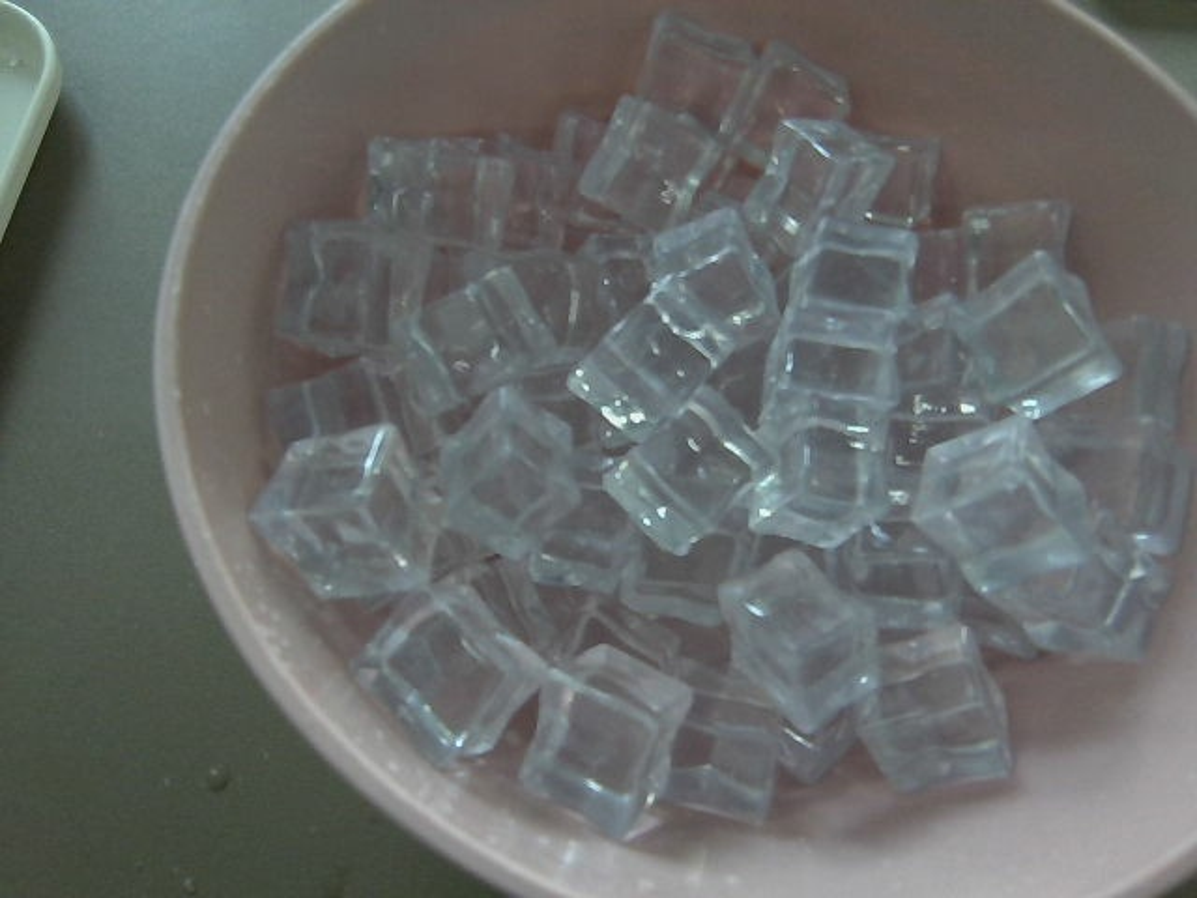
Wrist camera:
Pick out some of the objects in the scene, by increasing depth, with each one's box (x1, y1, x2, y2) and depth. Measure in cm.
- clear ice cube: [249, 425, 438, 599]; 14.6 cm
- clear ice cube: [353, 586, 544, 767]; 15.0 cm
- clear ice cube: [520, 645, 692, 840]; 15.7 cm
- clear ice cube: [857, 625, 1014, 791]; 16.5 cm
- clear ice cube: [911, 415, 1092, 595]; 16.6 cm
- clear ice cube: [662, 662, 778, 823]; 16.7 cm
- clear ice cube: [718, 550, 877, 731]; 16.7 cm
- clear ice cube: [440, 387, 580, 559]; 17.0 cm
- clear ice cube: [604, 389, 769, 556]; 17.7 cm
- clear ice cube: [277, 221, 432, 357]; 18.0 cm
- clear ice cube: [567, 301, 713, 442]; 18.1 cm
- clear ice cube: [954, 251, 1120, 419]; 18.3 cm
- clear ice cube: [651, 210, 780, 365]; 18.6 cm
- clear ice cube: [743, 120, 894, 258]; 19.8 cm
- pink bowl: [155, 0, 1197, 898]; 20.2 cm
- clear ice cube: [578, 95, 720, 230]; 20.4 cm
- clear ice cube: [636, 9, 756, 131]; 20.6 cm
- clear ice cube: [720, 41, 849, 168]; 20.6 cm
- white plastic tray: [0, 0, 62, 239]; 27.4 cm

